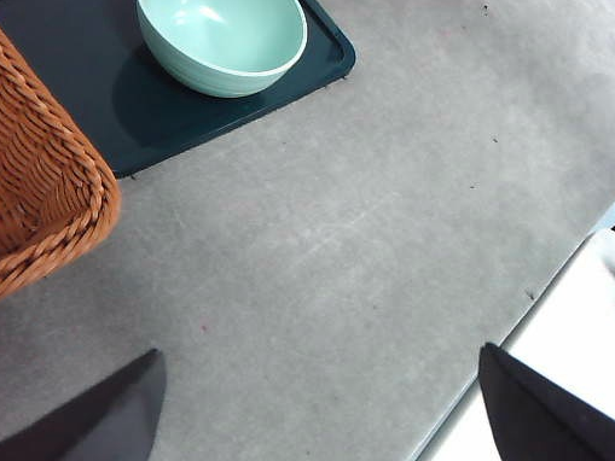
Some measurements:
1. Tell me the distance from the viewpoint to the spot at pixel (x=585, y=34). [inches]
27.7 inches
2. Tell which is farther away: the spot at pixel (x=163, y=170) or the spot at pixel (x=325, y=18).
The spot at pixel (x=325, y=18)
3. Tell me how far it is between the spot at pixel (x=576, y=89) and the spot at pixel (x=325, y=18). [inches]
13.0 inches
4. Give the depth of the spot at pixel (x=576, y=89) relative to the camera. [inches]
25.1 inches
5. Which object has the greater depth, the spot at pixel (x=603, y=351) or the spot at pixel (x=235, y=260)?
The spot at pixel (x=603, y=351)
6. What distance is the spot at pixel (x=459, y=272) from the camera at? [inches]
17.4 inches
